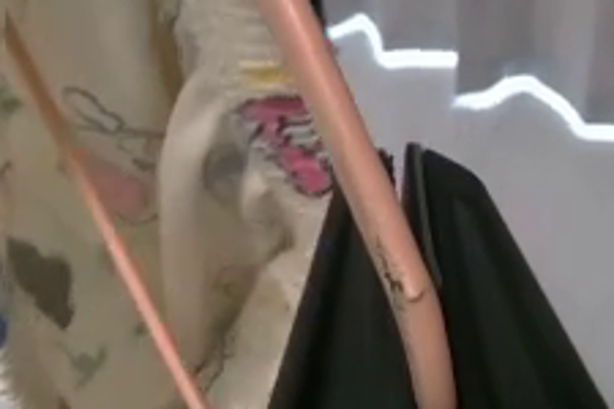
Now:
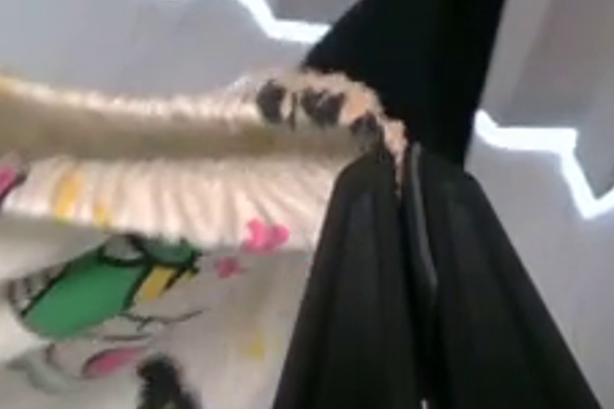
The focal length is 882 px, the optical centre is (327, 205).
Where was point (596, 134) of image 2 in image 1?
out of view
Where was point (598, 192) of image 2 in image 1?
out of view
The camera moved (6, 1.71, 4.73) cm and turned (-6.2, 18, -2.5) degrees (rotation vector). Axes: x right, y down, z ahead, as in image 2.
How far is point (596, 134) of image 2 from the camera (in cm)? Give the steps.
Match in image 1: out of view, so can't triangulate
Depth ≈ 140.1 cm
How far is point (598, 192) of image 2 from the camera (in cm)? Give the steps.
Match in image 1: out of view, so can't triangulate
Depth ≈ 140.7 cm
